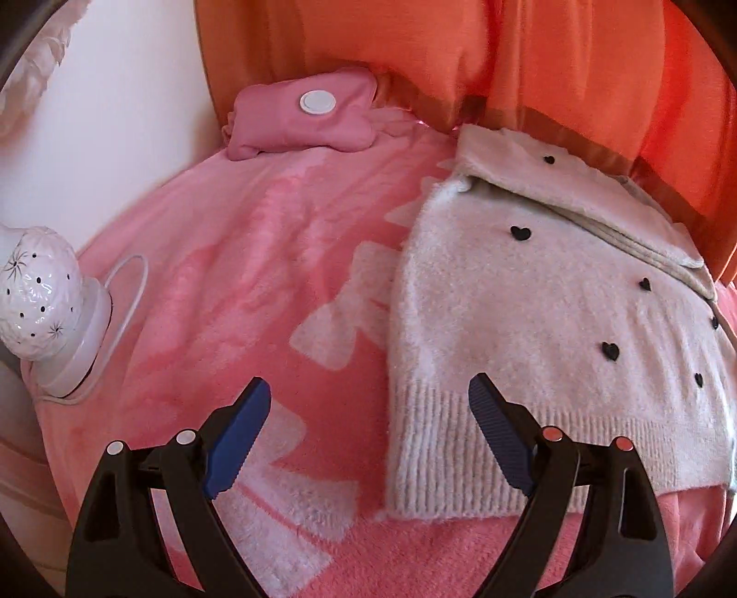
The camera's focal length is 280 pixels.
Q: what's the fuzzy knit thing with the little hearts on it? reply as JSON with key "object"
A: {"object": "sweater"}
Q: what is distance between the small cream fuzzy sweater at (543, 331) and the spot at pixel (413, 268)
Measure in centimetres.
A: 9.5
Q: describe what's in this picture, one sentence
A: A gripper is over a pink blanket with pale bow shapes, where a cream sweater with black hearts lies partly folded near a pink pouch-like item with a white round cap, with an orange curtain behind and a shiny white object with dark holes at the left.
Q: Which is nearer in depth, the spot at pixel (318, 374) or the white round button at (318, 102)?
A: spot at pixel (318, 374)
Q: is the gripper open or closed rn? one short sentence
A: The gripper is open.
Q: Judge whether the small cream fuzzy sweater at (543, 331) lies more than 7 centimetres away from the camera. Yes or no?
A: yes
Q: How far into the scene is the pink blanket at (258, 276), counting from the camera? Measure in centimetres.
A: 19.2
